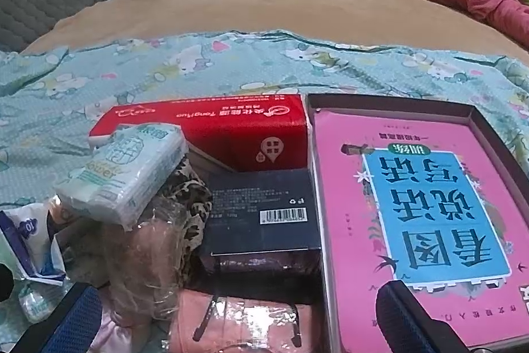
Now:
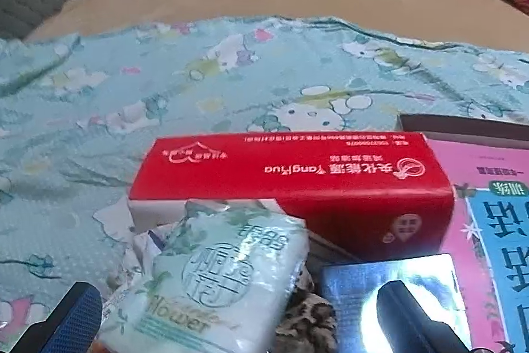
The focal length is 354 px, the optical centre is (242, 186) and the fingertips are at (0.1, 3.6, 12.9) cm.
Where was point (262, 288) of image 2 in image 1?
[147, 154]
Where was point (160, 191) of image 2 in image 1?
[108, 130]
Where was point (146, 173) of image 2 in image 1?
[102, 122]
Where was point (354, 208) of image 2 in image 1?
[230, 133]
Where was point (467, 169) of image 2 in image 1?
[369, 134]
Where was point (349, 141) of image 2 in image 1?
[240, 99]
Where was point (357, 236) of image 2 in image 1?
[236, 156]
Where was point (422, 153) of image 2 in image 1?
[291, 102]
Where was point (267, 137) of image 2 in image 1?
[185, 100]
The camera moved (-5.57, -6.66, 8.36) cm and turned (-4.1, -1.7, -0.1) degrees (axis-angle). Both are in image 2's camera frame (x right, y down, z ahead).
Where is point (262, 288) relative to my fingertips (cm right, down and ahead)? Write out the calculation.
Same point in image 1: (147, 154)
Lens distortion: small
Without the rotation = (147, 154) rotated by (4.1, 1.7, 0.1) degrees = (157, 128)
Parallax in y = 128 − 288 = -160 px
Pixels from centre = 128 − 186 = -58 px
Depth = (focal length × move down − pixels from centre × move ahead) / parallax = (354 × (-6.66) − (-58) × 8.36) / (-160) = (-2357.64 − (-484.88)) / (-160) = -1872.76 / (-160) = 11.7 cm
Right of the camera = (x − centre x) × depth / focal length = (262 − 242) × 11.7 / 354 = 0.7 cm
Down from the camera = (y − centre y) × depth / focal length = (288 − 186) × 11.7 / 354 = 3.4 cm
From the fingertips = (right, down, depth) − fingertips = (0.7, 3.4, 11.7) − (0.1, 3.6, 12.9) = (0.6, -0.2, -1.2) cm
Between the fingers? yes
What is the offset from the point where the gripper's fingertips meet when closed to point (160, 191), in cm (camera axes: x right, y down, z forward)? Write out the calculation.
Same point in image 1: (108, 130)
Lens distortion: small
Without the rotation = (108, 130) rotated by (4.1, 1.7, 0.1) degrees = (118, 104)
Parallax in y = 104 − 191 = -87 px
Pixels from centre = 104 − 186 = -82 px
Depth = (focal length × move down − pixels from centre × move ahead) / parallax = (354 × (-6.66) − (-82) × 8.36) / (-87) = (-2357.64 − (-685.52)) / (-87) = -1672.12 / (-87) = 19.2 cm
Right of the camera = (x − centre x) × depth / focal length = (160 − 242) × 19.2 / 354 = -4.4 cm
Down from the camera = (y − centre y) × depth / focal length = (191 − 186) × 19.2 / 354 = 0.3 cm
From the fingertips = (right, down, depth) − fingertips = (-4.4, 0.3, 19.2) − (0.1, 3.6, 12.9) = (-4.5, -3.3, 6.3) cm
Between the fingers? no
